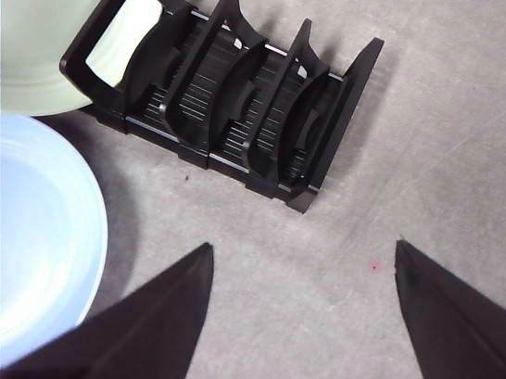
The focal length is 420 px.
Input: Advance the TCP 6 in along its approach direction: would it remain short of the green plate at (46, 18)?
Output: Yes
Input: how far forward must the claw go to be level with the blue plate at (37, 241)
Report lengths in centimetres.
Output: 14.9 cm
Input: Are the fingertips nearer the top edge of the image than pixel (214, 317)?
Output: Yes
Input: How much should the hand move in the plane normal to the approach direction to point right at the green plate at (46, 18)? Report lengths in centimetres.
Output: 18.6 cm left and 5.5 cm up
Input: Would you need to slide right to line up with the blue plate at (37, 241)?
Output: No
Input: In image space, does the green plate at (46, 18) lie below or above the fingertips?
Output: Above
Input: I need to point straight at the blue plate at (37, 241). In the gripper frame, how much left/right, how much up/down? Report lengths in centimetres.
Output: 18.8 cm left and 9.1 cm down
